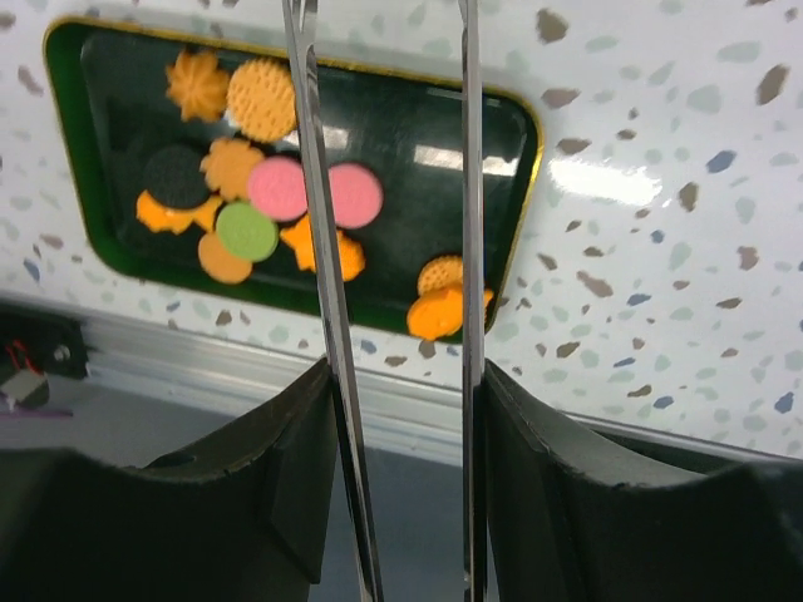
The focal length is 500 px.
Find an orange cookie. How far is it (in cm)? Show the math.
Location: (260, 97)
Edges: (258, 59), (263, 141)
Span in pixels = √((263 − 258)² + (141 − 59)²) = 82 px
Physical span ≈ 4.8 cm
Distance = focal length × physical span ÷ span in pixels = 500 × 4.8 ÷ 82 = 29.3 cm
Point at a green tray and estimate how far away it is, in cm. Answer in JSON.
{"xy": [397, 122], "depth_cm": 31.3}
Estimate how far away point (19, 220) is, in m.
0.40
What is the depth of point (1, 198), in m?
0.39
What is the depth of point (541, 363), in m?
0.40
